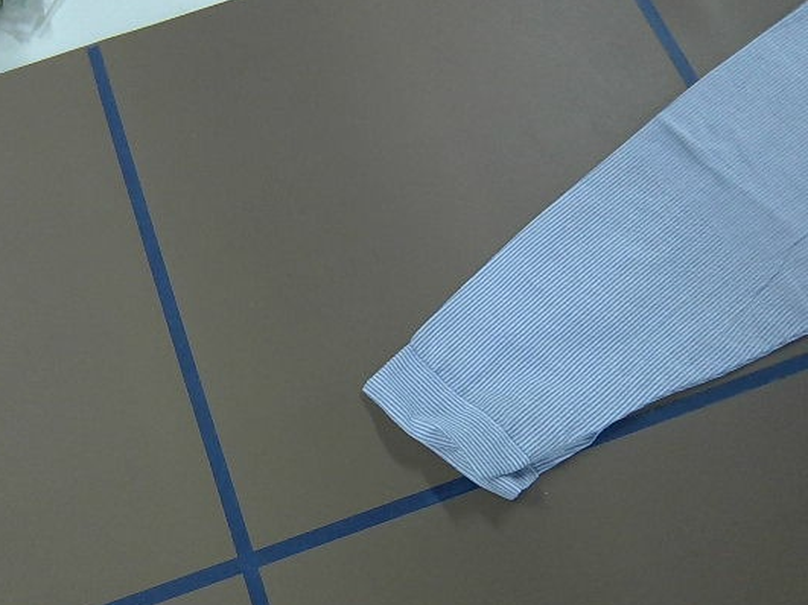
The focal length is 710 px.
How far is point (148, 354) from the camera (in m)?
0.468
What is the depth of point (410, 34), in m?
0.525
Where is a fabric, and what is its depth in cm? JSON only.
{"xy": [658, 278], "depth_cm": 46.6}
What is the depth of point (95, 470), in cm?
44.9
